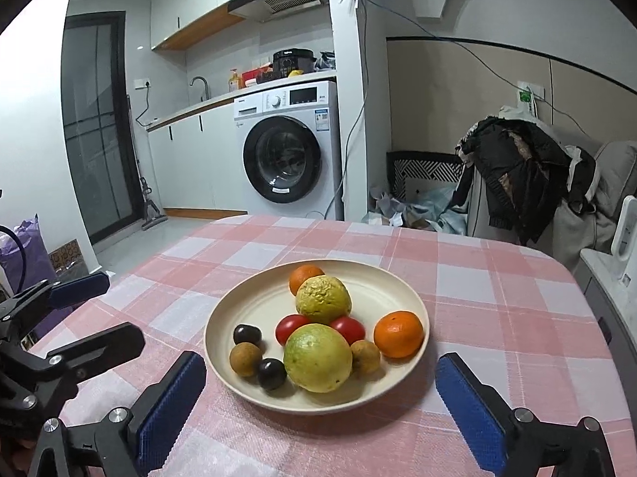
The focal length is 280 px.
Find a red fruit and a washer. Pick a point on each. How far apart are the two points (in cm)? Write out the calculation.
Red fruit: pixel (283, 324), depth: about 22.2 cm
Washer: pixel (288, 166), depth: about 158.8 cm
Offset in the image plane: about 74.2 cm
Depth offset = 158.8 - 22.2 = 136.6 cm
Distance = sqrt(offset in the image plane^2 + depth offset^2) = sqrt(74.2^2 + 136.6^2) = 155.5 cm
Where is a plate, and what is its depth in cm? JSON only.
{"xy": [263, 300], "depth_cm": 29.8}
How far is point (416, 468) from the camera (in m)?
0.14
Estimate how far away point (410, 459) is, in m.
0.14
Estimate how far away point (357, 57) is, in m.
1.01
